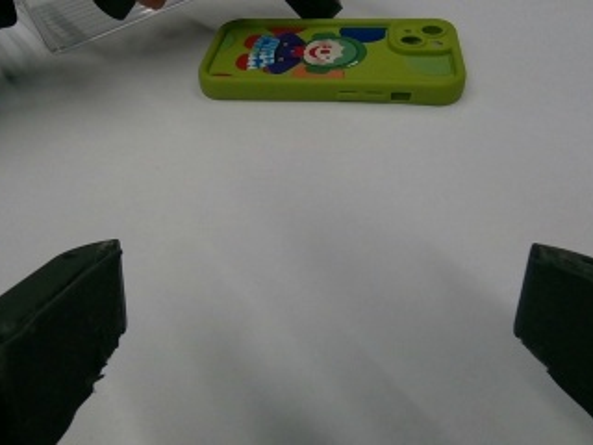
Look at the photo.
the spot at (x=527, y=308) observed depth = 81 mm
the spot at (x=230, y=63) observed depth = 242 mm
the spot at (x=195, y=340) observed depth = 146 mm
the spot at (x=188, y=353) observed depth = 143 mm
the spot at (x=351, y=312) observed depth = 149 mm
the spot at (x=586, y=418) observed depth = 124 mm
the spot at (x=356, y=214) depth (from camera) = 178 mm
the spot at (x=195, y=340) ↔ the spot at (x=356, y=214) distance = 85 mm
